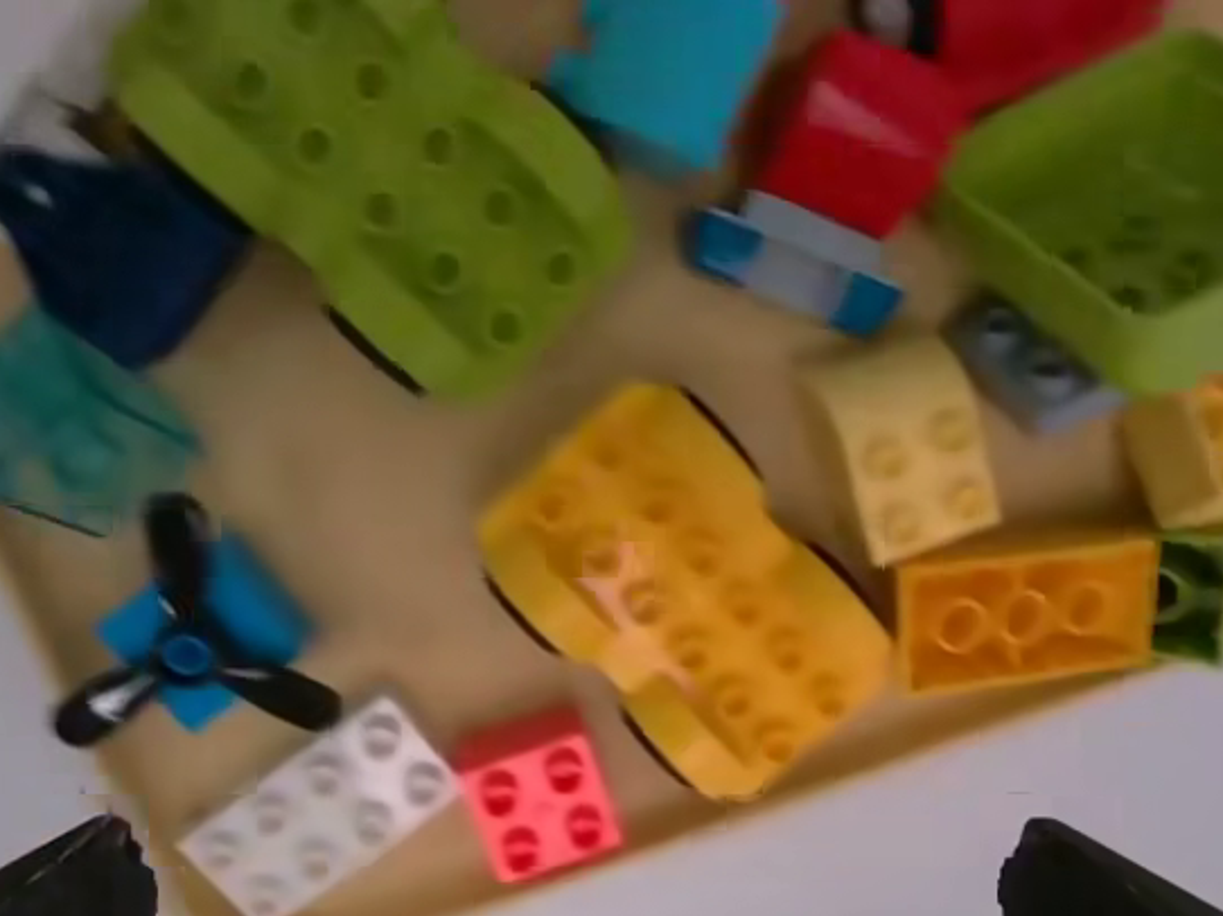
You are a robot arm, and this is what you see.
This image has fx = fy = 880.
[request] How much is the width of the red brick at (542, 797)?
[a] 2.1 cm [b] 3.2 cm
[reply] b
